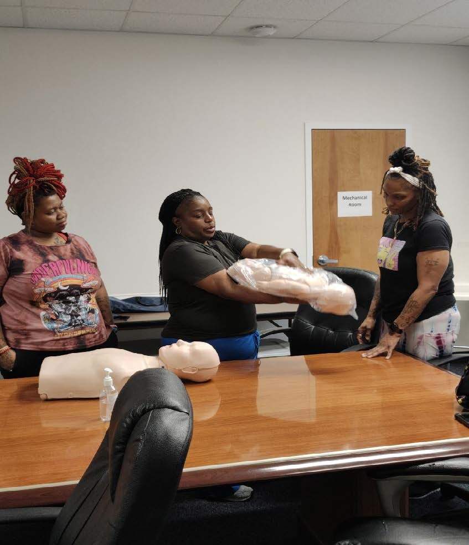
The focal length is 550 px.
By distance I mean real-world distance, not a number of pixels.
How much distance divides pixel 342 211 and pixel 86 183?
87.6 inches

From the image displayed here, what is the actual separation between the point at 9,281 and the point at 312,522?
157 centimetres

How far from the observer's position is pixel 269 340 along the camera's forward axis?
4605 mm

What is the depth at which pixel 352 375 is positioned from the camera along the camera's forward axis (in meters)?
2.17

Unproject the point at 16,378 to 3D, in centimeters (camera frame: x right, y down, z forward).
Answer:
(-91, 44, 232)

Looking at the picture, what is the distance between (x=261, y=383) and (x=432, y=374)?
671 millimetres

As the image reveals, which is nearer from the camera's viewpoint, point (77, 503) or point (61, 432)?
point (77, 503)

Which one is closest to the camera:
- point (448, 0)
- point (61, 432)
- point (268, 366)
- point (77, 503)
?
point (77, 503)

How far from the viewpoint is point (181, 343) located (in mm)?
2064

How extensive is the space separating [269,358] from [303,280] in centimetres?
53

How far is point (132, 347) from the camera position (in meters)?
4.59

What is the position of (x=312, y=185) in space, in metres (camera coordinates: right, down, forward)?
(0.68, -0.77, 4.89)

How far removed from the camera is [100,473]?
114cm

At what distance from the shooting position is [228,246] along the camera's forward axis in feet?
8.84

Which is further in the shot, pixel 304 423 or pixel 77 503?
pixel 304 423

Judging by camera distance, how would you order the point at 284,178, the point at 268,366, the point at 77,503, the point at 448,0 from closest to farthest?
the point at 77,503 < the point at 268,366 < the point at 448,0 < the point at 284,178

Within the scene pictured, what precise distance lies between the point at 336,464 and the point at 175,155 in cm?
351

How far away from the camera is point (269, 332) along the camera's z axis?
337 centimetres

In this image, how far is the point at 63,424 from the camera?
1725 mm

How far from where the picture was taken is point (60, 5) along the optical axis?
367cm

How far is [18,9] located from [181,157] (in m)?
1.55

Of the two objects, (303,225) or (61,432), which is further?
(303,225)

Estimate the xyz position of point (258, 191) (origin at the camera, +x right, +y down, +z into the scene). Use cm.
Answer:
(21, -69, 477)
